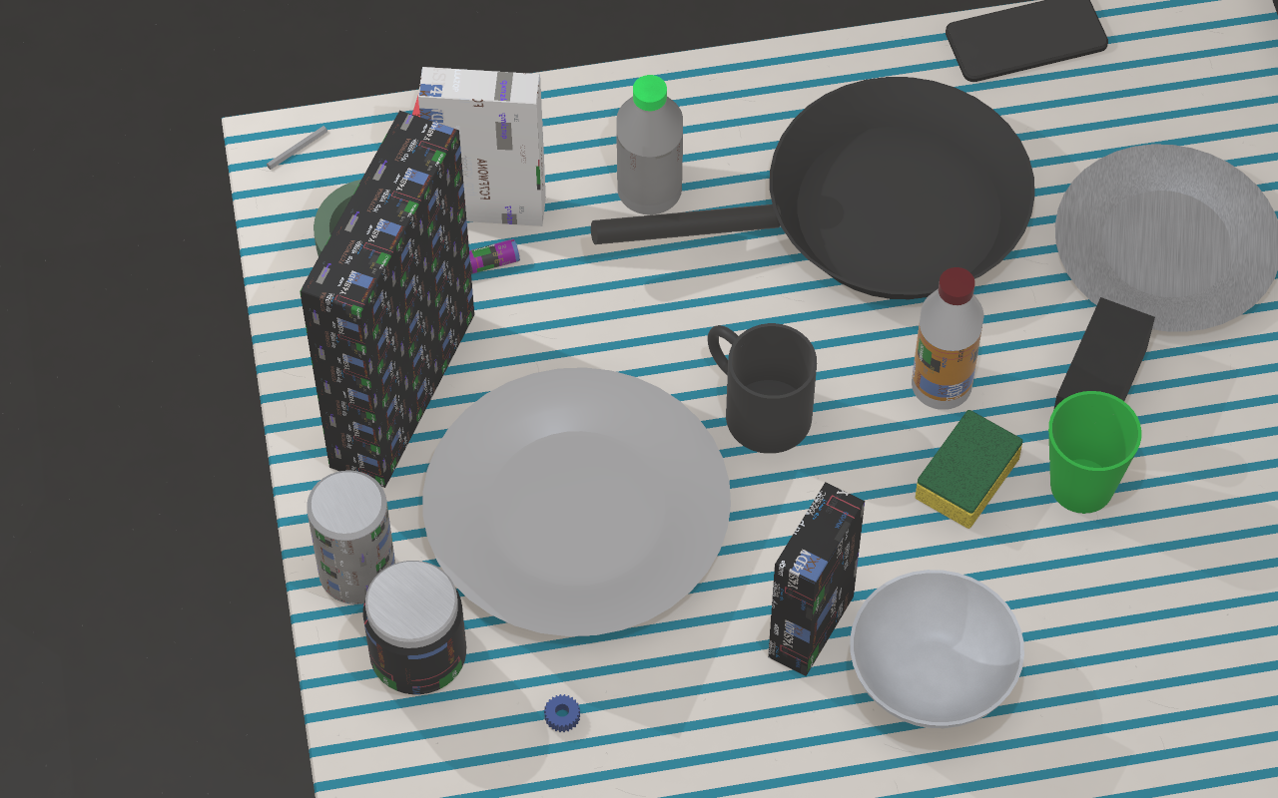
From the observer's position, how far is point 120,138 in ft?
13.599

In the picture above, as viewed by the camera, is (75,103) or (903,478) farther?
(75,103)

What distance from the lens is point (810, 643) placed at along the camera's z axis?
2671mm

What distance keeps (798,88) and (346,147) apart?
0.425 metres

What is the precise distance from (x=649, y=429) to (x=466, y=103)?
0.325 metres

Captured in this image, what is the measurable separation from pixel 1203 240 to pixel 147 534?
1454 millimetres

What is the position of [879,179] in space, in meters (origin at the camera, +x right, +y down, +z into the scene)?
(0.221, -0.202, 2.977)

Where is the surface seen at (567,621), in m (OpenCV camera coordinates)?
(-0.060, 0.188, 2.729)

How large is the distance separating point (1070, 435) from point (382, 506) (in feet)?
1.965

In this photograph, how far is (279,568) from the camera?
3823mm

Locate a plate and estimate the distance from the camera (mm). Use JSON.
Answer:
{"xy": [1168, 235], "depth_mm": 2944}

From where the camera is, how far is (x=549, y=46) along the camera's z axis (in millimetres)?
4220

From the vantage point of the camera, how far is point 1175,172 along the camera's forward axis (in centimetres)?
297.3

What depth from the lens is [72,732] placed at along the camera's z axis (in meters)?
3.713

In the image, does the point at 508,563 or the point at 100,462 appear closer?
the point at 508,563

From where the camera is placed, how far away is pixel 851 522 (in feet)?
8.544

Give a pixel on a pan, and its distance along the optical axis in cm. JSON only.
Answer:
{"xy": [881, 189], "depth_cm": 297.2}

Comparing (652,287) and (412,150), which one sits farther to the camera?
(652,287)

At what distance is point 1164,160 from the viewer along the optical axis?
297.7cm
